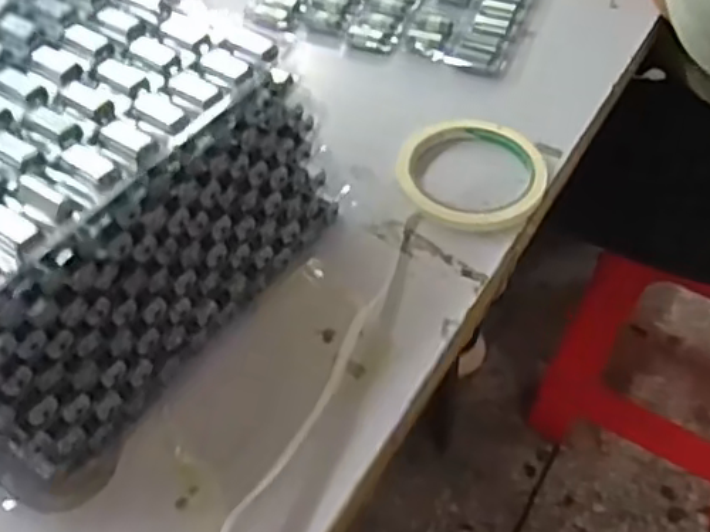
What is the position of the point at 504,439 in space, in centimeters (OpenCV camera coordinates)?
(22.1, 25.2, 121.2)

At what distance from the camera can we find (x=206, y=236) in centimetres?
44.1

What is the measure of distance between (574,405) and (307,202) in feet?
2.64

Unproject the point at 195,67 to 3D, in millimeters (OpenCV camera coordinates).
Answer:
(-87, -109, 433)

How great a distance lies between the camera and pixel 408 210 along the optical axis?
20.10 inches

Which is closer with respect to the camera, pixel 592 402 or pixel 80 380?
pixel 80 380

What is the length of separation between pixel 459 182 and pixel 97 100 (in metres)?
0.23

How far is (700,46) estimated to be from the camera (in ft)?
1.97

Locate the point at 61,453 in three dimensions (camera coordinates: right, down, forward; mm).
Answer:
(-142, 90, 402)

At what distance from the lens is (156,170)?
0.40m

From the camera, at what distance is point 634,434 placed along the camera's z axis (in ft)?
3.70

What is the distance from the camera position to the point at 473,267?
1.584 feet

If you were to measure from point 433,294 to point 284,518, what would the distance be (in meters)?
0.15

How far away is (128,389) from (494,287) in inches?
8.39

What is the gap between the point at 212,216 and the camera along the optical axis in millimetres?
441

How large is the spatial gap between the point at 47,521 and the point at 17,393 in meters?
0.07

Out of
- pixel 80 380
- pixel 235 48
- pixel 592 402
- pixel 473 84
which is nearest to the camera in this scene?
pixel 80 380

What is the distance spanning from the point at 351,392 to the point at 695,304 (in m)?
1.02

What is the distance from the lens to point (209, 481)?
0.41 meters

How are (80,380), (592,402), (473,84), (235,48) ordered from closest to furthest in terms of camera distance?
(80,380) → (235,48) → (473,84) → (592,402)

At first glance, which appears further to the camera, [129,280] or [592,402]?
[592,402]

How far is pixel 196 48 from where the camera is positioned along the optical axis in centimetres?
44.4
